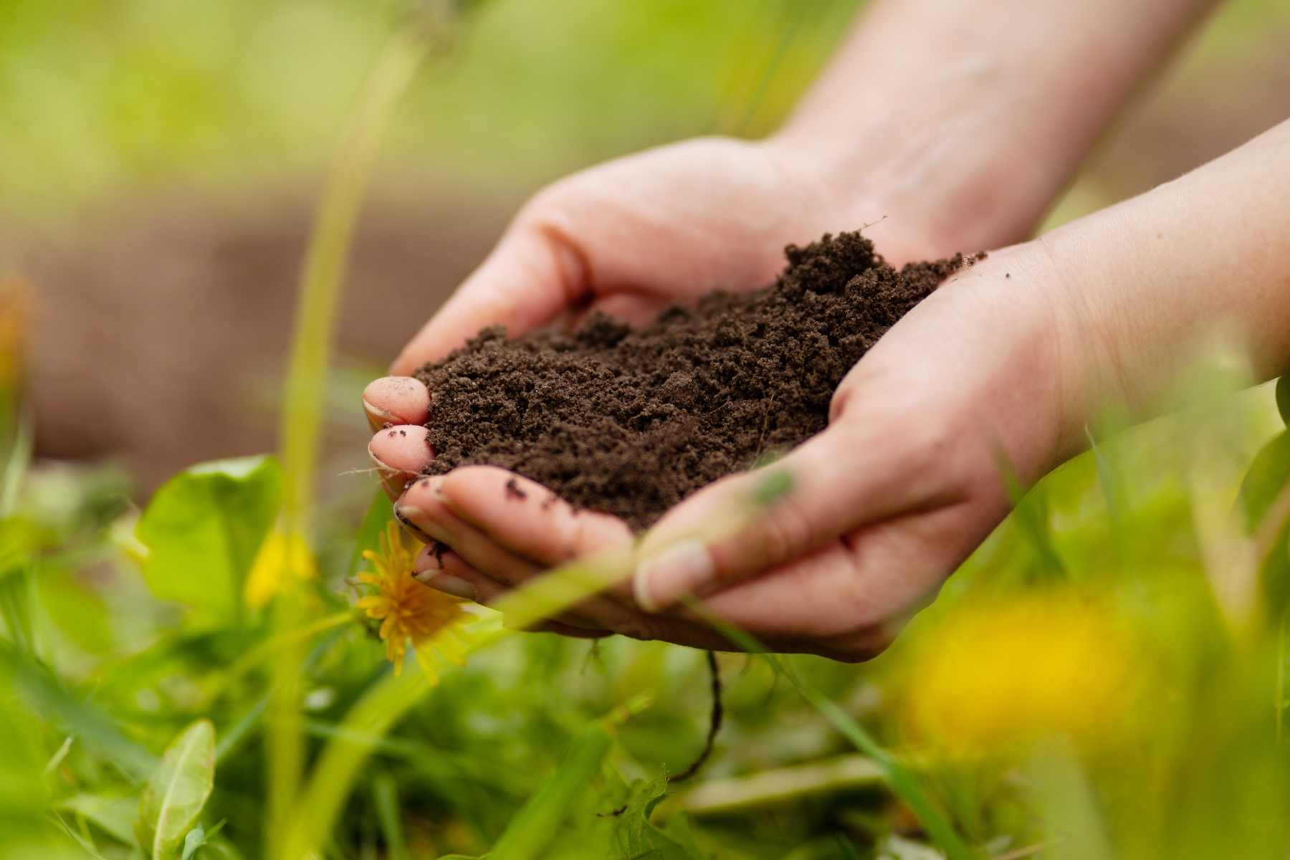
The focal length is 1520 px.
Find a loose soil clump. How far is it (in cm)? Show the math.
Pixel: (671, 385)
Opposite edges: (427, 469), (961, 264)
Apparent size = √((961 - 427)² + (469 - 264)²) = 572 px
Physical size ≈ 13.5 cm
Distance = focal length × physical size / apparent size = 1520 × 13.5 / 572 = 35.9 cm
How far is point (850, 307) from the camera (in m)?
0.361
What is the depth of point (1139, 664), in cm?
28.2
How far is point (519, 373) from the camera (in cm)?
36.1
